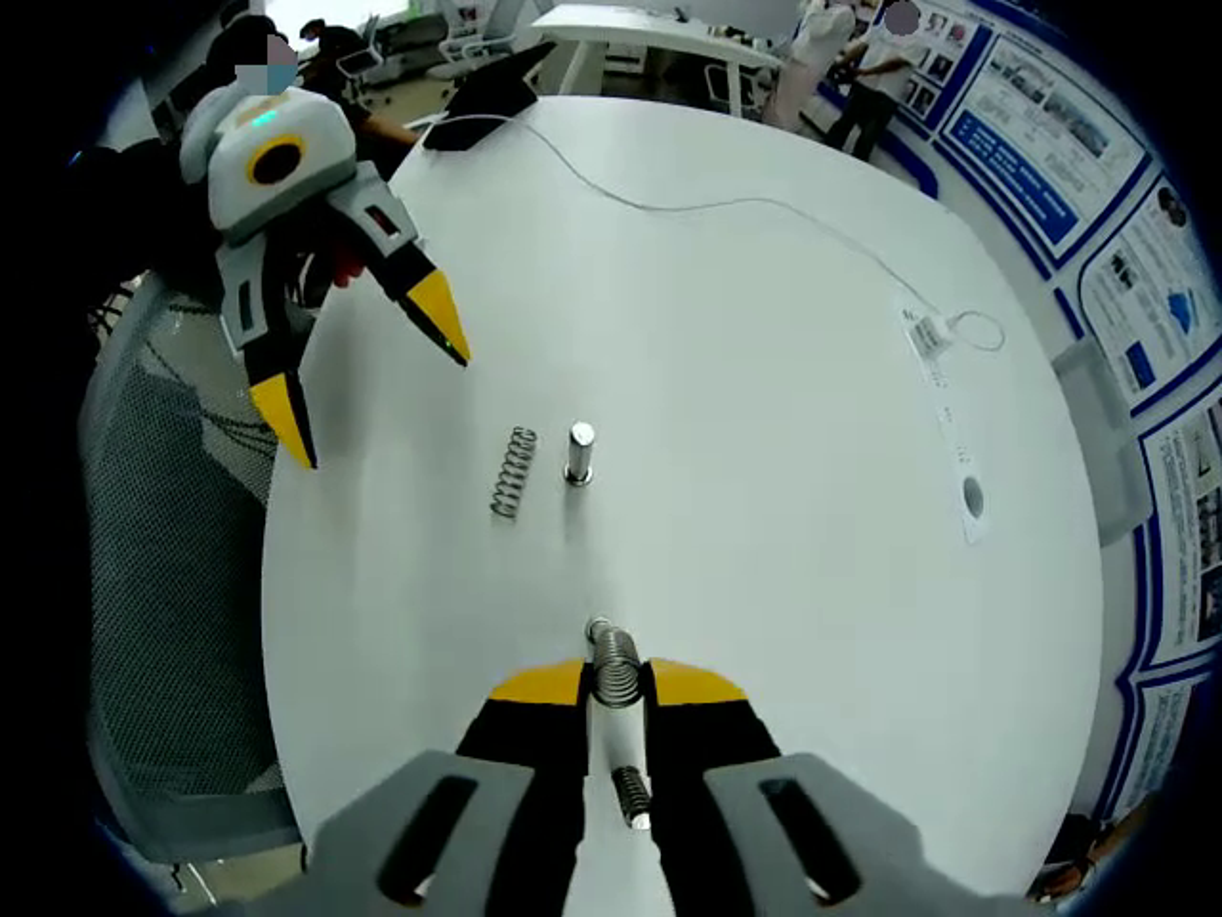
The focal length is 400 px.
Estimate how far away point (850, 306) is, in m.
0.33
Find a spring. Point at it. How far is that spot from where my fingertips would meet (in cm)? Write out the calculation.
Where the fingertips would meet: at (630, 655), depth ~ 12.5 cm
Spring: at (520, 453), depth ~ 23.3 cm
Forward = object depth - fingertip depth = 23.3 - 12.5 = 10.8 cm
Right of the fingertips ~ -6.2 cm
Down from the fingertips ~ -7.2 cm
Distance = sqrt(forward**2 + right**2 + down**2) = sqrt(10.8**2 + (-6.2)**2 + (-7.2)**2) = 14.4 cm
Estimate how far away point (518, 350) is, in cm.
26.2
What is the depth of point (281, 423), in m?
0.13
